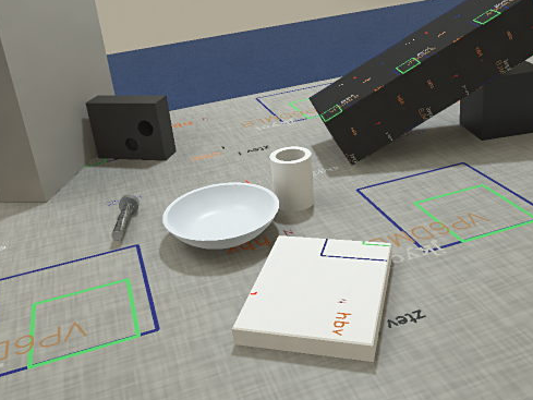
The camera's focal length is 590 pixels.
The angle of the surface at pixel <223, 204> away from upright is 49°.
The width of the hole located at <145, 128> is 1.6 centimetres.
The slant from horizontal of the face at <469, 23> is 25°.
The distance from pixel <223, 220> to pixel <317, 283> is 11.3 centimetres.
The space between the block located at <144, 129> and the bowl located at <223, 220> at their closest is 11.3 centimetres.
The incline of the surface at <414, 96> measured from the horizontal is 90°.
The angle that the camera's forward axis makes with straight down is 62°.
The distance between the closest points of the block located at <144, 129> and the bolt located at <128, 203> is 9.3 centimetres.
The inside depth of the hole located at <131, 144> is 0.7 centimetres.
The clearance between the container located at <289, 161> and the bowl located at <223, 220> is 0.7 centimetres.
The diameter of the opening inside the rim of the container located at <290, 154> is 2.2 centimetres.
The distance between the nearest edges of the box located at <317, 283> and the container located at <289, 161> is 5.0 centimetres.
